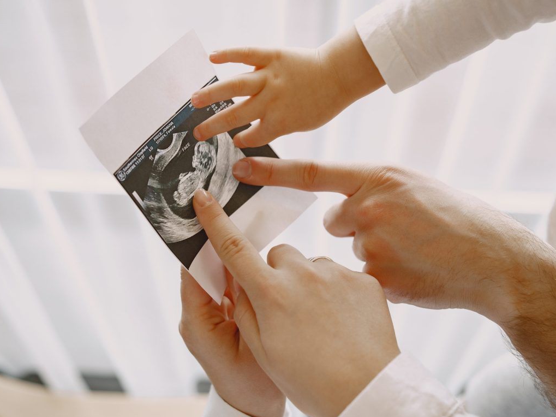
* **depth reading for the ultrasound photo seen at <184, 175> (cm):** 42.1
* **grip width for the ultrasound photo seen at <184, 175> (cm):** 11.0
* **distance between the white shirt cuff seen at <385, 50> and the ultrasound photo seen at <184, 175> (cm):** 15.8
